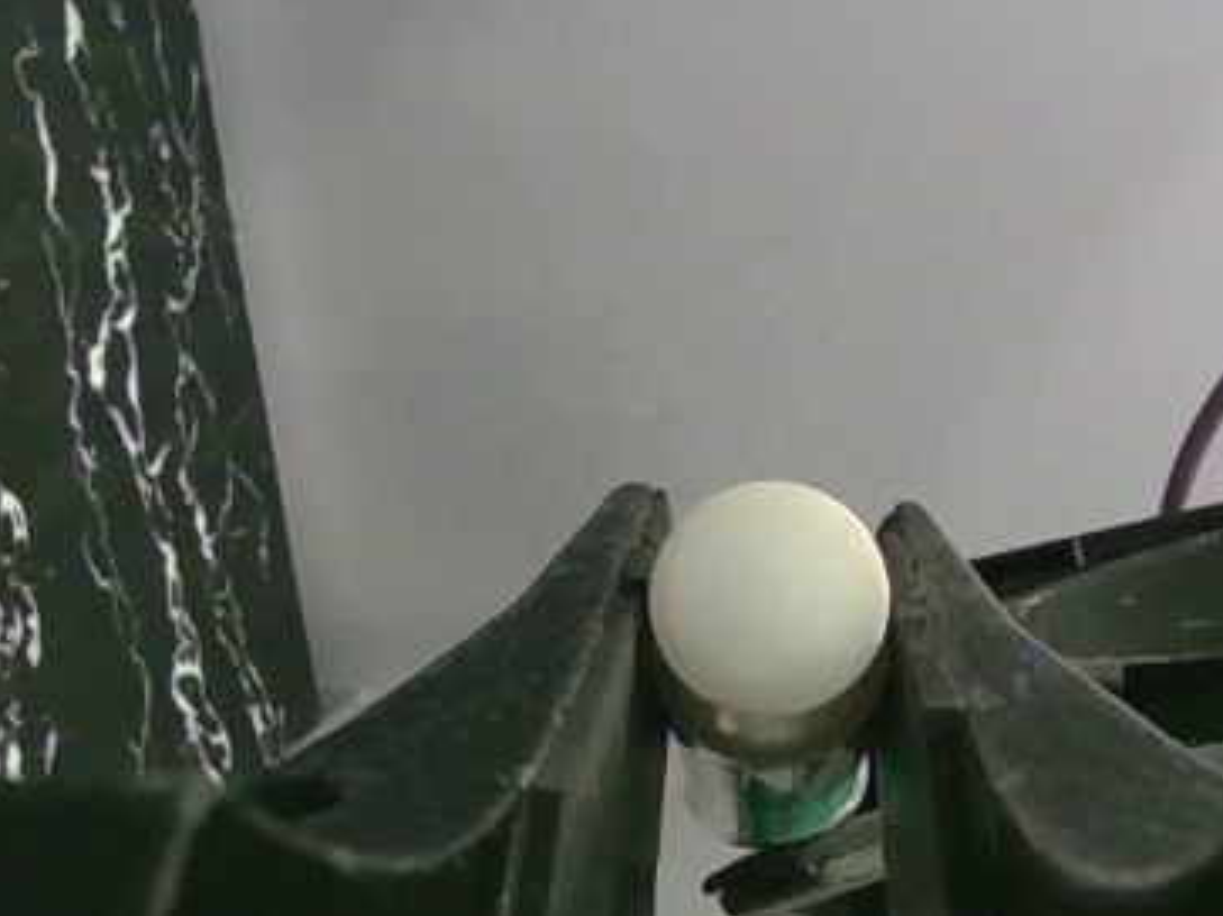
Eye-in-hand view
Before the grasp: does the small white cap at 773,570 fit within a 0.7 cm grip aperture? Answer yes or no.
No.
I'd like the distance from the camera to the small white cap at 773,570. I need it in centimetres. A rough figure will do. Answer in a sentence.
The z-distance from the camera to the small white cap at 773,570 is 11 cm.
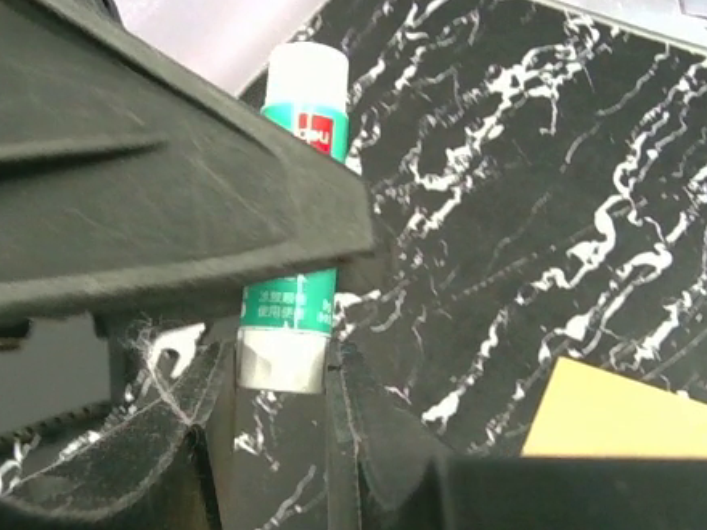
I'd like the distance from the camera to the glue stick. I need it in centimetres. A rough figure will do. Answer in a sentence.
The z-distance from the camera to the glue stick is 14 cm.
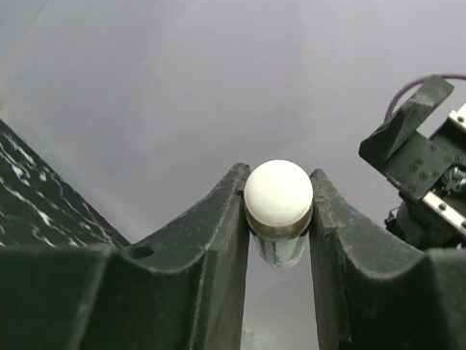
I'd like the distance from the camera to the small white cap. I need it in centimetres. A rough figure will do. Answer in a sentence.
The z-distance from the camera to the small white cap is 11 cm.
